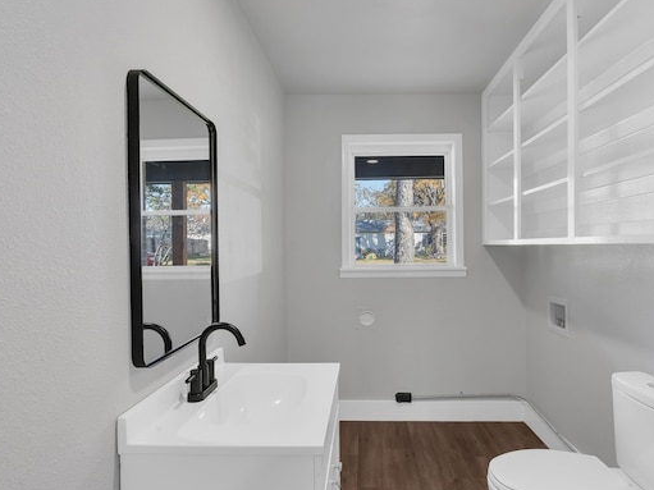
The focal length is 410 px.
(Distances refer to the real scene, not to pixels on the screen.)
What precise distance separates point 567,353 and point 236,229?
6.72ft

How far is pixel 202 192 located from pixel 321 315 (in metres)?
1.81

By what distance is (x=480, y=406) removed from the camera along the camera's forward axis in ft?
10.1

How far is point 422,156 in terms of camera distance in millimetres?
3272

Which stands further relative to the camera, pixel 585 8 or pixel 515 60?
pixel 515 60

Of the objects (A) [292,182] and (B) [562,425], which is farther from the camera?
(A) [292,182]

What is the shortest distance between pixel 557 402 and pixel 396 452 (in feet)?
3.55

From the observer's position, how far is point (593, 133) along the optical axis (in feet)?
5.71

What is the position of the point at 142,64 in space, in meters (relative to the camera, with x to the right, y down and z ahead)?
(-0.51, -0.50, 1.20)

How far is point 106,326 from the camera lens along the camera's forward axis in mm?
1026

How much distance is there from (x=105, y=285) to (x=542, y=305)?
266 centimetres

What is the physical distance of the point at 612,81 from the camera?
1.55 metres

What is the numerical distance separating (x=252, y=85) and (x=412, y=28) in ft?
3.01

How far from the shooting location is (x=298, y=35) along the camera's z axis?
234 centimetres

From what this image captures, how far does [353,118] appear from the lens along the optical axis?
3.19 metres

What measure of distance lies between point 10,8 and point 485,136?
112 inches

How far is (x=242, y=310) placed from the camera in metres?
2.08

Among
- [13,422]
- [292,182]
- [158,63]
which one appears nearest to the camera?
[13,422]

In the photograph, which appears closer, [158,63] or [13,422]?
[13,422]

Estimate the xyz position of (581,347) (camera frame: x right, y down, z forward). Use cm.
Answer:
(143, 57, 222)

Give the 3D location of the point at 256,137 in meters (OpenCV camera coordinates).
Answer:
(-0.39, -0.61, 2.38)

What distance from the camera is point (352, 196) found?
3.28m

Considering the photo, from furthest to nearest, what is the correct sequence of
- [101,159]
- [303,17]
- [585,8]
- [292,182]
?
[292,182] → [303,17] → [585,8] → [101,159]
